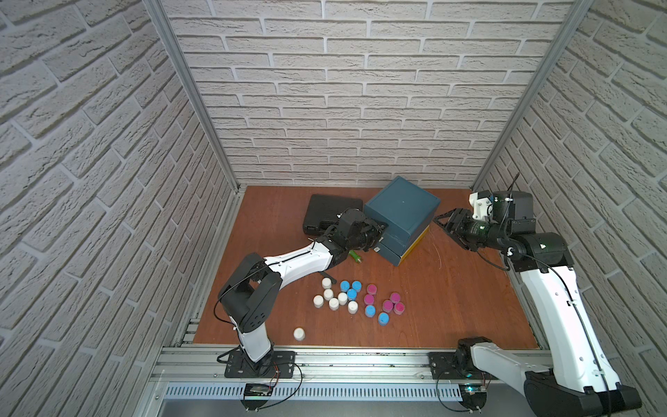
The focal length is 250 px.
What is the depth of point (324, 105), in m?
0.955
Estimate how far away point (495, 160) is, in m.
1.096
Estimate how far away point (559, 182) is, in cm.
78.0
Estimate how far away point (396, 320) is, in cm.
84.4
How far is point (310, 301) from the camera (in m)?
0.858
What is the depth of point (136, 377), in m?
0.683
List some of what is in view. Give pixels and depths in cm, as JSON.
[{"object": "black plastic tool case", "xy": [316, 207], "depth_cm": 108.8}]
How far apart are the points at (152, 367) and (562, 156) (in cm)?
138.9
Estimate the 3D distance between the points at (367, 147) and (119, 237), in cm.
88.5
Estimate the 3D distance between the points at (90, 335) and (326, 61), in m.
0.957
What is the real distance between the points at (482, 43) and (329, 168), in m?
0.720
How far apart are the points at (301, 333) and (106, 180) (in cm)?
64.5
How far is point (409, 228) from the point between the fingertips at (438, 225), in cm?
12.4
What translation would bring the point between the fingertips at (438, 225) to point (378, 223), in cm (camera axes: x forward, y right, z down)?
13.2, -14.7, 0.4
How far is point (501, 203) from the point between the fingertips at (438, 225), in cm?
20.1
